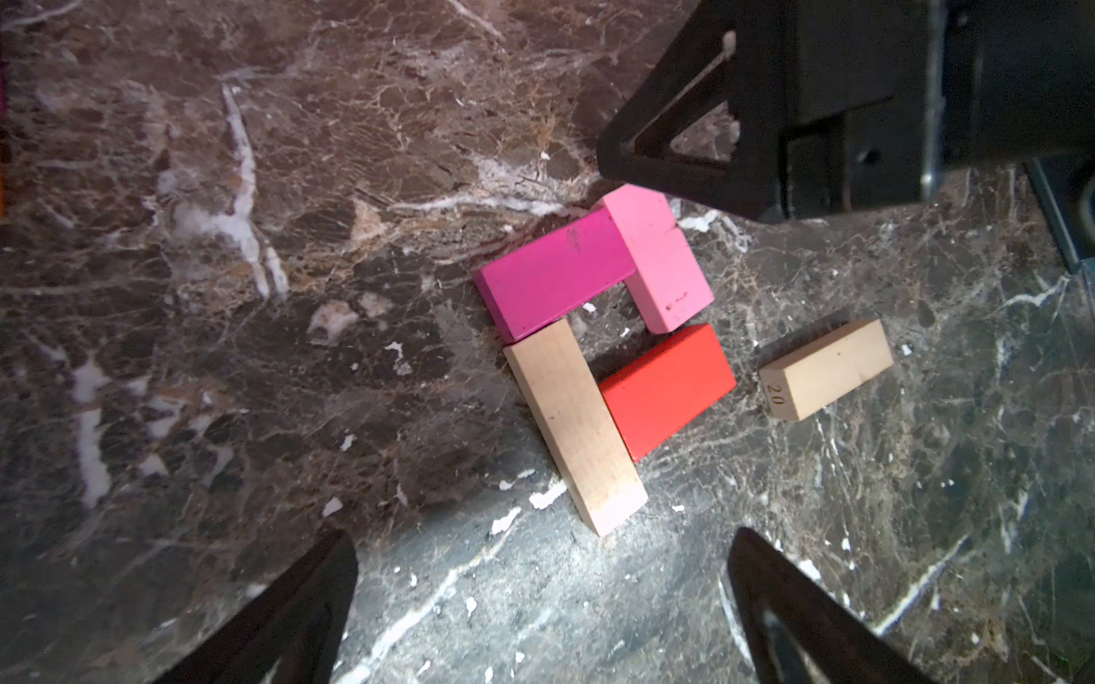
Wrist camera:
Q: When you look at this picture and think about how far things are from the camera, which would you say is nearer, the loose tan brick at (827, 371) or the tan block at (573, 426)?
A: The tan block
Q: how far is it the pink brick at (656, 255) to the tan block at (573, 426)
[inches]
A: 3.0 in
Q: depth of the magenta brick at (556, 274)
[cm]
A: 14.9 cm
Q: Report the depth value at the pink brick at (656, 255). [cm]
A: 16.4 cm
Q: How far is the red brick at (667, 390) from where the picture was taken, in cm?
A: 15.9 cm
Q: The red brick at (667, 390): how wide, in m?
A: 0.033 m
